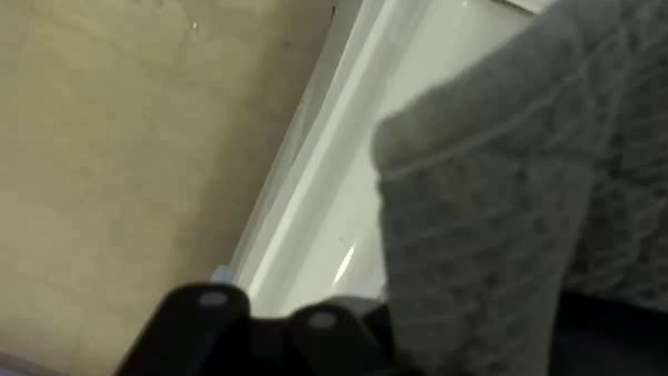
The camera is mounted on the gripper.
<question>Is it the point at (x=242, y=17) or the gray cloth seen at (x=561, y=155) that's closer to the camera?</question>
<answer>It's the gray cloth seen at (x=561, y=155).</answer>
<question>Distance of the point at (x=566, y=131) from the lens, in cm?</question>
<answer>It's 11.7 centimeters away.</answer>
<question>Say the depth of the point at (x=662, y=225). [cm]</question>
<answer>I'd say 14.5 centimeters.</answer>
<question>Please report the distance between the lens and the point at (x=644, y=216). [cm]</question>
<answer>14.3 centimeters.</answer>
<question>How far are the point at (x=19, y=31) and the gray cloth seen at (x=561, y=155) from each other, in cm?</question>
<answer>It's about 129.8 centimeters.</answer>
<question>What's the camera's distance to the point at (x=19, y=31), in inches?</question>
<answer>It's about 50.4 inches away.</answer>
